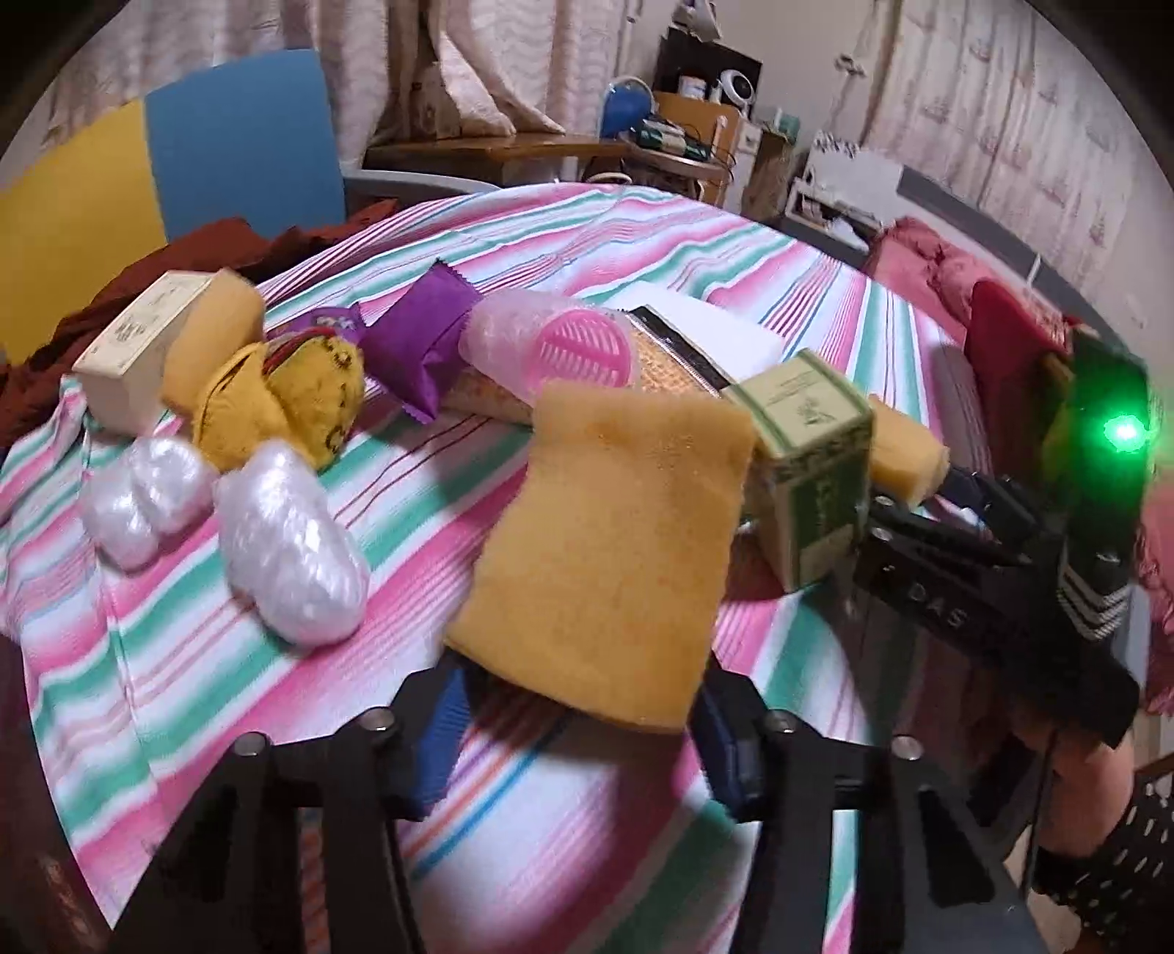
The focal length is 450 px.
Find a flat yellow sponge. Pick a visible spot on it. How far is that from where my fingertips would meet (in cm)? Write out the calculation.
Where the fingertips would meet: at (576, 630), depth ≈ 13.1 cm
Flat yellow sponge: at (613, 544), depth ≈ 9.7 cm
Ahead = object depth − fingertip depth = 9.7 − 13.1 = -3.4 cm
Right of the fingertips ≈ 0.8 cm
Down from the fingertips ≈ -2.8 cm
Straight-line distance = √(ahead² + right² + down²) = √((-3.4)² + 0.8² + (-2.8)²) = 4.5 cm
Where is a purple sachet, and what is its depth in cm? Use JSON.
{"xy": [426, 338], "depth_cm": 15.3}
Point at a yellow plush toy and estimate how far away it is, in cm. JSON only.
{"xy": [294, 404], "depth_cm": 13.7}
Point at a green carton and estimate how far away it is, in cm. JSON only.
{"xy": [811, 470], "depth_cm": 10.3}
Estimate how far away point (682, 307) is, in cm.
22.3
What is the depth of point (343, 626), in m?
0.110
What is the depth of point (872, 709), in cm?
11.7
